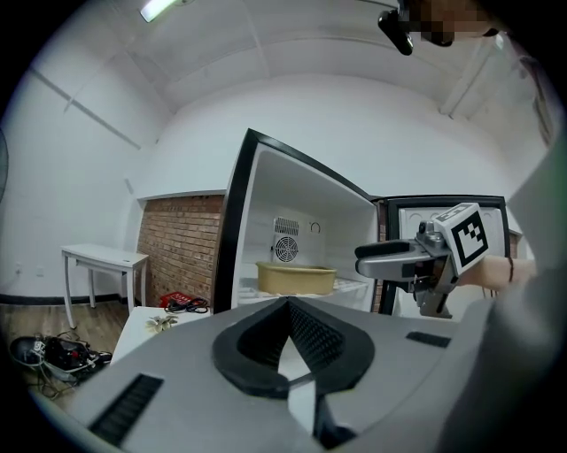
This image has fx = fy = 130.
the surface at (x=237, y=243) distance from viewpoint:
161 mm
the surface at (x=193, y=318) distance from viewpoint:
396 mm
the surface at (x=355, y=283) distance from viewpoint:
345 mm
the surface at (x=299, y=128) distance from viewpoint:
820 mm
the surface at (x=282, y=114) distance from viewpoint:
892 mm
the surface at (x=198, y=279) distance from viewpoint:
996 mm
